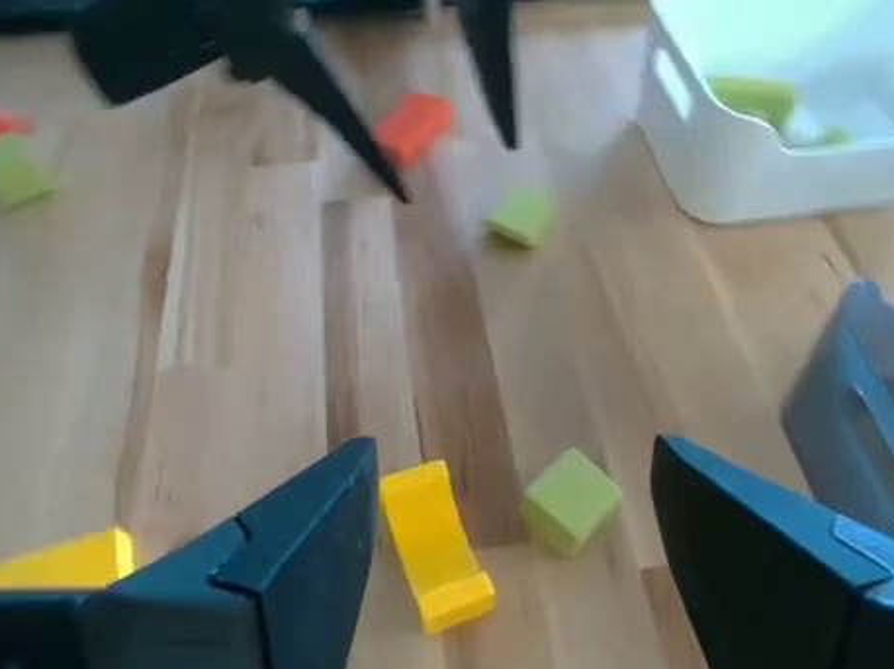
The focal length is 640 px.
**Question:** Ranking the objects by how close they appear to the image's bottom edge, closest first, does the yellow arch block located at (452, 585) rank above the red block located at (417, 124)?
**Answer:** Yes

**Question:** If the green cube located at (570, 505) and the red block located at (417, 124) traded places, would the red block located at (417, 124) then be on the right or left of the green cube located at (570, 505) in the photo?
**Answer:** Right

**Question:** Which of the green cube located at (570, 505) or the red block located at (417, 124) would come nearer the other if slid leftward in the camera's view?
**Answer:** The green cube

